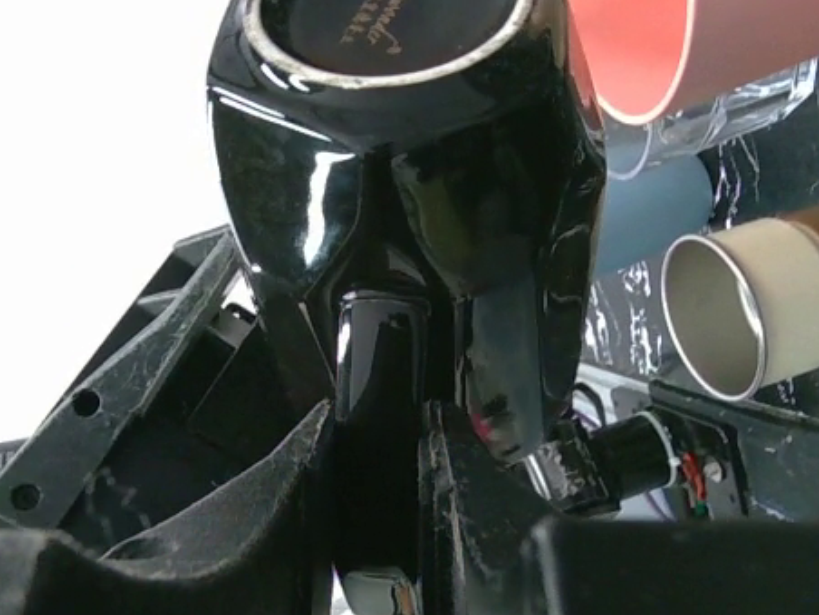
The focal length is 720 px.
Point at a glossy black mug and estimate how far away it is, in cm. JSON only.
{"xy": [408, 131], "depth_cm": 10.5}
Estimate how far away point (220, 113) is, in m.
0.111
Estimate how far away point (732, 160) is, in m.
0.404
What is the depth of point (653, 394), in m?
0.597
